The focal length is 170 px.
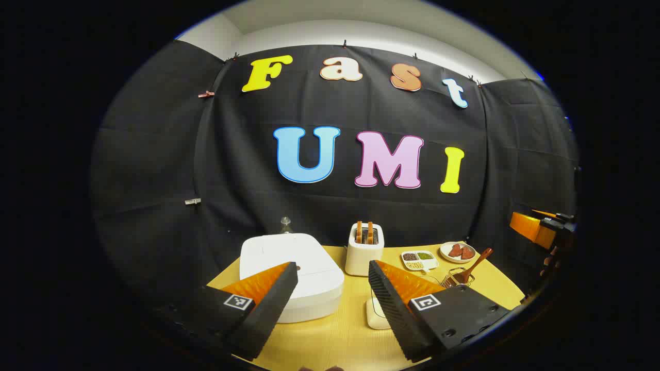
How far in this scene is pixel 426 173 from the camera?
0.746 m

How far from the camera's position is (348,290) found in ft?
1.481

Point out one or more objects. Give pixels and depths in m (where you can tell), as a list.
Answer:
- wire chopstick holder [451, 281]
- yellow table [340, 340]
- glass bottle [285, 225]
- small plate [458, 252]: 0.566 m
- white toaster [364, 247]: 0.493 m
- wooden spoon [477, 264]

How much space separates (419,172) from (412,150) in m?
0.135

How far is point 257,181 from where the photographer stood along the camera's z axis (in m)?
0.777

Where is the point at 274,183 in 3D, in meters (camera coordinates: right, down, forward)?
(-0.283, -0.031, 0.787)

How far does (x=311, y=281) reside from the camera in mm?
282

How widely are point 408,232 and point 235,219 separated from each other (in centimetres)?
95.2

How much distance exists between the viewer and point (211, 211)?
2.512 ft

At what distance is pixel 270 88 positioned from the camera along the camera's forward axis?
2.363ft

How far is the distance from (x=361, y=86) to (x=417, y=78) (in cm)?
38.4

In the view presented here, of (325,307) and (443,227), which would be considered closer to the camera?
(325,307)

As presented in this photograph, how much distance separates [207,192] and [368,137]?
942 mm

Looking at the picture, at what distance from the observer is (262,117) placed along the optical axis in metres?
0.754

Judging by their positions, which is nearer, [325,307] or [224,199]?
[325,307]

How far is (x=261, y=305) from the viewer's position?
0.067m

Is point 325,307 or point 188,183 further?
point 188,183

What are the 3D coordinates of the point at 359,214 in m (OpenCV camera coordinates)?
(0.141, 0.142, 0.791)
